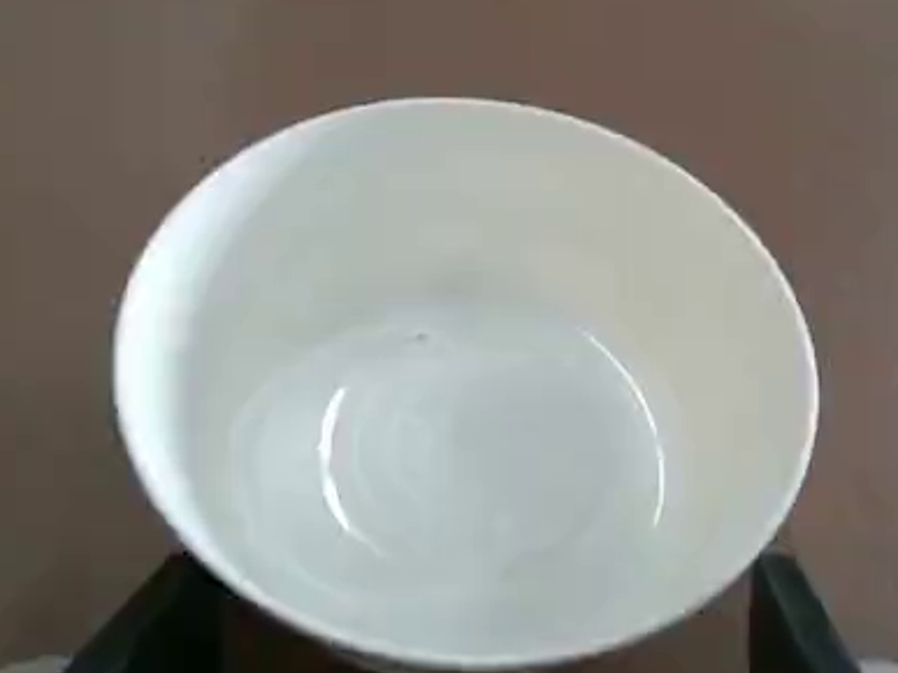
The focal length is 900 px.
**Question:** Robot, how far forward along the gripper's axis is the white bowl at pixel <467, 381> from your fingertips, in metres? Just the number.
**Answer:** 0.045

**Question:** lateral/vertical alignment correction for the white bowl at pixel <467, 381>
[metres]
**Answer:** 0.008 left, then 0.022 up

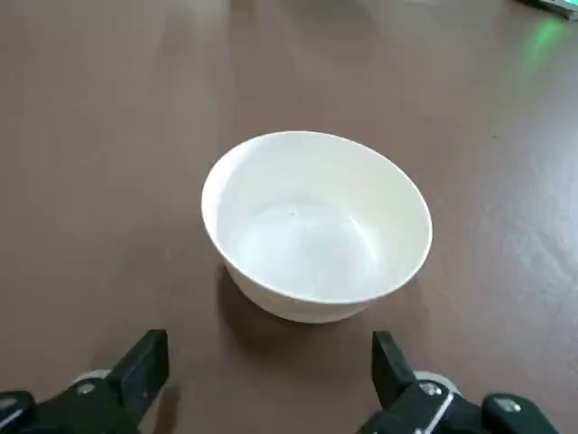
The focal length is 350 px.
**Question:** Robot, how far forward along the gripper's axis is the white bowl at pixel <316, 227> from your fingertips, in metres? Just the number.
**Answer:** 0.076

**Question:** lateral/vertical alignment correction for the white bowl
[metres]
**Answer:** 0.024 right, then 0.038 up

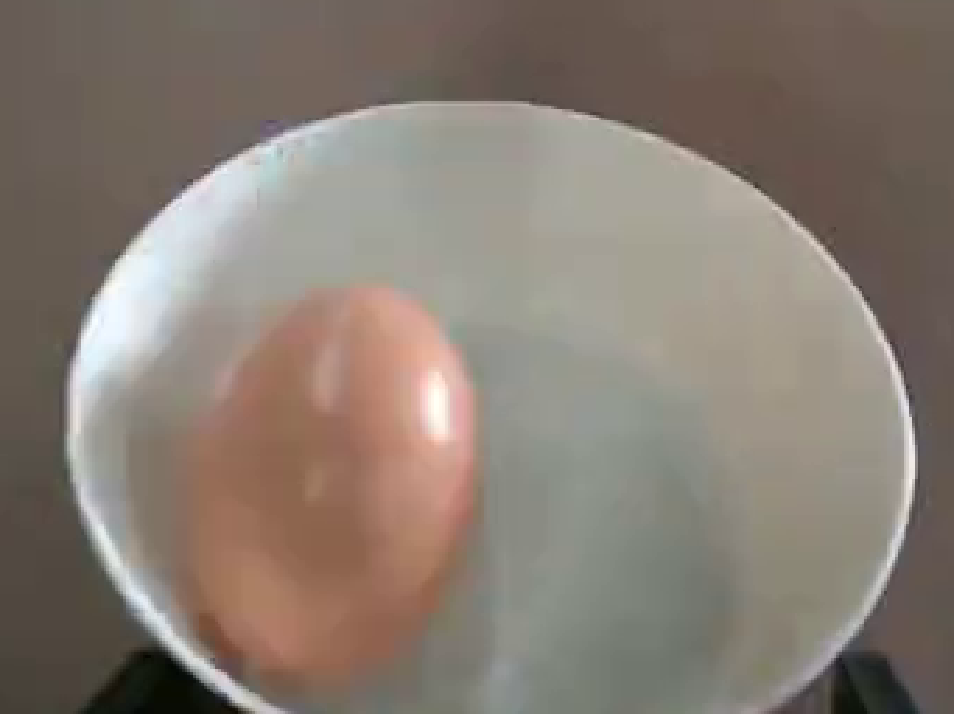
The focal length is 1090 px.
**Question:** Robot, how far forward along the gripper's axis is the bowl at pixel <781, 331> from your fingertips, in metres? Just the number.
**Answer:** 0.034

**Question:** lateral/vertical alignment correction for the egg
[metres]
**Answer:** 0.025 left, then 0.030 up

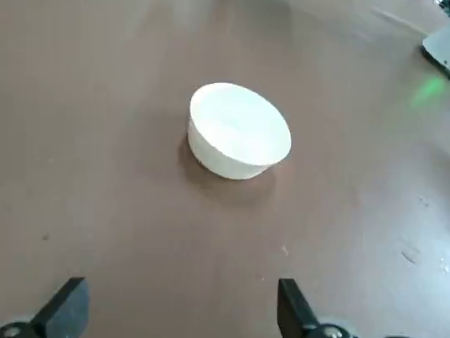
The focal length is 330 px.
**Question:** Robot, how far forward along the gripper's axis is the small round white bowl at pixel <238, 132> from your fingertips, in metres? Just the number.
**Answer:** 0.254

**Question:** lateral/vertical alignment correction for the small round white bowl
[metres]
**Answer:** 0.049 right, then 0.075 up

